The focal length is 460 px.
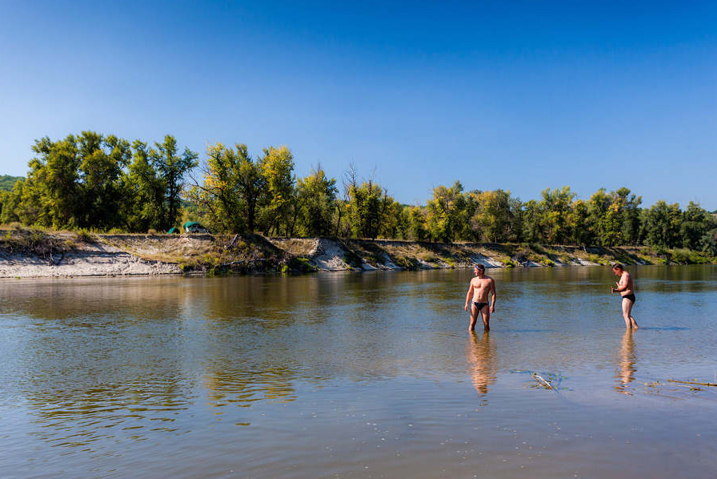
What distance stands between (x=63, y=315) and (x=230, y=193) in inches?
1877

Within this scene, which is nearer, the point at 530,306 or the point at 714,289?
the point at 530,306

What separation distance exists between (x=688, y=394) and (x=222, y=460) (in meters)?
7.85

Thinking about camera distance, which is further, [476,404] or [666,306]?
[666,306]

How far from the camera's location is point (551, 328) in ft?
51.1

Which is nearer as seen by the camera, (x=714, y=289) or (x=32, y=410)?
(x=32, y=410)

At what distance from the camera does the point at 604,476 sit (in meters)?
4.95

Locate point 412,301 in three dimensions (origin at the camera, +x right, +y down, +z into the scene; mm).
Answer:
(2922, 3367, 24765)

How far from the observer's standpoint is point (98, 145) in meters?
66.1

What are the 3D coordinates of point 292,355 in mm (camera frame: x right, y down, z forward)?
(-1693, 2967, 11701)

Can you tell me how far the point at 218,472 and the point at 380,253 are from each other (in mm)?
68286

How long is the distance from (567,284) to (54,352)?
116 ft

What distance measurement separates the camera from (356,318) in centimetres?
1858

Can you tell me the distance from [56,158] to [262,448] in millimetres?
67577

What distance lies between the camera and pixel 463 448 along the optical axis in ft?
18.7

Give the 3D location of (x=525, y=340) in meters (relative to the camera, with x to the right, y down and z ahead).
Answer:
(4.90, 2.98, 13.44)

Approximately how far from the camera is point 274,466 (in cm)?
526

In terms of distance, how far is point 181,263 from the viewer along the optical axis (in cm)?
5183

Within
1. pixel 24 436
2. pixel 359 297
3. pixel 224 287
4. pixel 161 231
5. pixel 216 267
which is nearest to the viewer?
pixel 24 436

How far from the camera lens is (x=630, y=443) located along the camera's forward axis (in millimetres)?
5846

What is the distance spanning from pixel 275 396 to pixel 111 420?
8.42 ft

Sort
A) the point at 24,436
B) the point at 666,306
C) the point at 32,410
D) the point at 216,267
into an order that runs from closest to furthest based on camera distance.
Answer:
1. the point at 24,436
2. the point at 32,410
3. the point at 666,306
4. the point at 216,267

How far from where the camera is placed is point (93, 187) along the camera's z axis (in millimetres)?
63554
